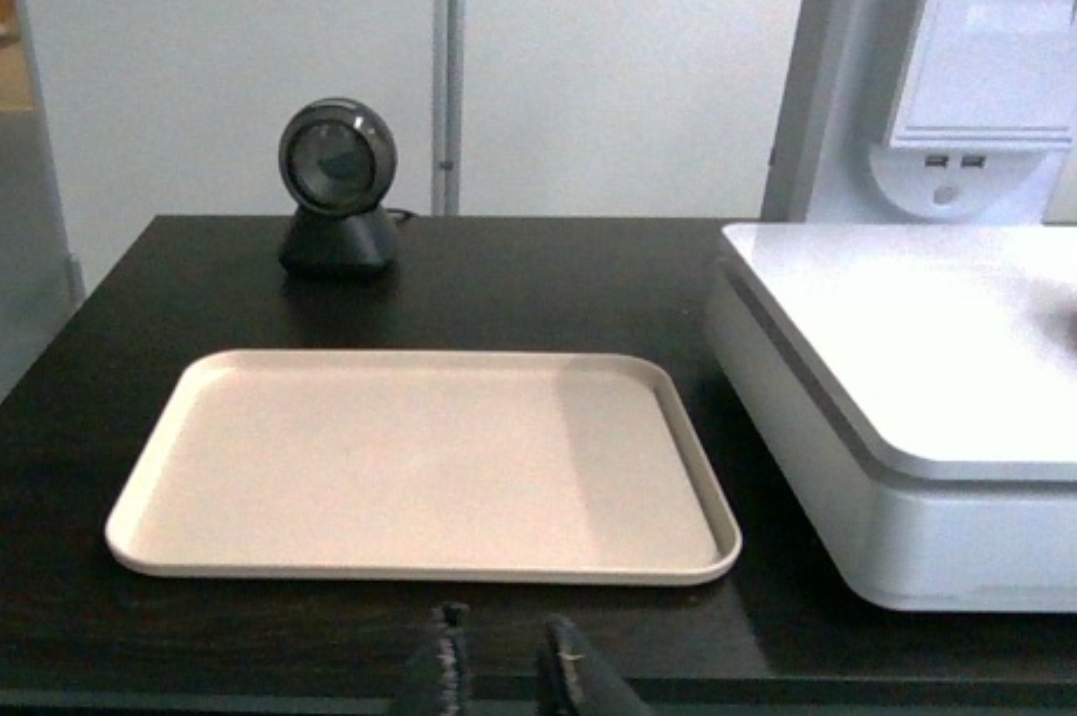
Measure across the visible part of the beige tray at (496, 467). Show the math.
Actual span ≈ 30.1 cm
Opposite edges: (140, 461), (711, 471)
Apparent span = √((711 - 140)² + (471 - 461)²) = 571 px
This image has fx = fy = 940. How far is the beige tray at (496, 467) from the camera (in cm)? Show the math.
Distance from the camera = focal length · actual span / apparent span = 940 · 30.1 / 571 = 49.6 cm
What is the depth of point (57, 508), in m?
0.484
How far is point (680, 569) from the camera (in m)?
0.434
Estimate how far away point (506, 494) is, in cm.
49.0
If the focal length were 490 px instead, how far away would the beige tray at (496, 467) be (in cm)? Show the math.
Distance from the camera = focal length · actual span / apparent span = 490 · 30.1 / 571 = 25.8 cm
